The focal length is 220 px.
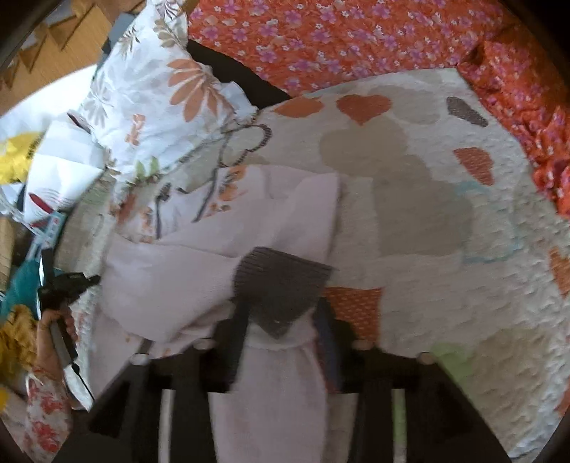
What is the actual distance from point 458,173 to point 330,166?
15.4cm

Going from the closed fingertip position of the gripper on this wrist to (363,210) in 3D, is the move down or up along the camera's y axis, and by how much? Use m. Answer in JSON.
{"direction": "up", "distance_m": 0.071}

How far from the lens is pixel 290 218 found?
21.6 cm

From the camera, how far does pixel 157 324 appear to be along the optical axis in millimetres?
212

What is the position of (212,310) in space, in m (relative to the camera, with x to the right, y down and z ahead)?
(-0.064, 0.060, 0.190)

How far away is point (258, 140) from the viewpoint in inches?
12.48

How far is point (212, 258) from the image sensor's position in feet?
0.763

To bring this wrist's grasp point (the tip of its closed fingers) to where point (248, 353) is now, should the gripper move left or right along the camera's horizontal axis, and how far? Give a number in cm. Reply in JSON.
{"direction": "left", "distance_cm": 3.0}

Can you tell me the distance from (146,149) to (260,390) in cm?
47.7

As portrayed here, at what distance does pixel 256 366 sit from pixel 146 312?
167 millimetres

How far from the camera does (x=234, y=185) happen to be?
275 mm

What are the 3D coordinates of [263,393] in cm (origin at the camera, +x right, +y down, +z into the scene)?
(-1.4, 12.1, 15.1)

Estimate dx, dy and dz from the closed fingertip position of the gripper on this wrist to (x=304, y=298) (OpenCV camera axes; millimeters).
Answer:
(15, 0, 18)

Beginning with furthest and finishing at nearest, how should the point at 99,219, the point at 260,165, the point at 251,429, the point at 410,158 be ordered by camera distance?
1. the point at 99,219
2. the point at 260,165
3. the point at 410,158
4. the point at 251,429

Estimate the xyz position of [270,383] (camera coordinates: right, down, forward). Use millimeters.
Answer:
(-8, 112, 153)

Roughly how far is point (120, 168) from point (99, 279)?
276 mm

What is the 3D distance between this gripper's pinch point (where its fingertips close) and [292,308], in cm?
2.0

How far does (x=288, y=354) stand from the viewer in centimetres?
16.1

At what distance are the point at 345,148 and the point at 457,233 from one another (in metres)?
0.163

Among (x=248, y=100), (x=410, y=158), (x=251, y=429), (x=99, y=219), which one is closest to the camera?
(x=251, y=429)

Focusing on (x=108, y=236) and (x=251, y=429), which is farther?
(x=108, y=236)

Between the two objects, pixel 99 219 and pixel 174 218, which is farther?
pixel 99 219

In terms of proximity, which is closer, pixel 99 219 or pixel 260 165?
pixel 260 165

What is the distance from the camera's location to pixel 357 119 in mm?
255

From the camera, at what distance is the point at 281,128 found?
0.309 m

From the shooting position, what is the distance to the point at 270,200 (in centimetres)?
23.6

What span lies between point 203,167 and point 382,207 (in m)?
0.297
